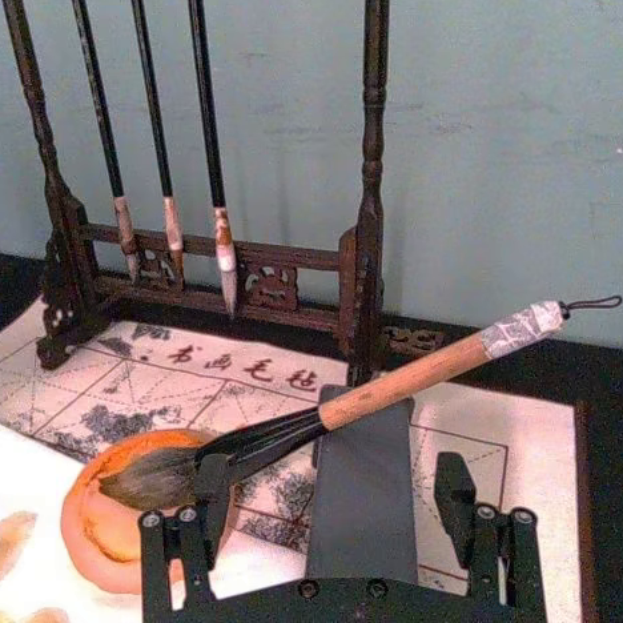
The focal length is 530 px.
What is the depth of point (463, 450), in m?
0.328
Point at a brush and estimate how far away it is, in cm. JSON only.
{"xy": [156, 479], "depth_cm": 27.8}
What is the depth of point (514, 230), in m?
0.416
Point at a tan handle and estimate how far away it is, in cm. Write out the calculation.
Pixel: (463, 356)
Edges: (321, 420), (483, 346)
Size in the image = √((483 - 321)² + (420 - 346)²) = 178 px
Real size ≈ 8.2 cm
Depth = focal length × real size / size in the image = 530 × 8.2 / 178 = 24.4 cm
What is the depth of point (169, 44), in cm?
45.3
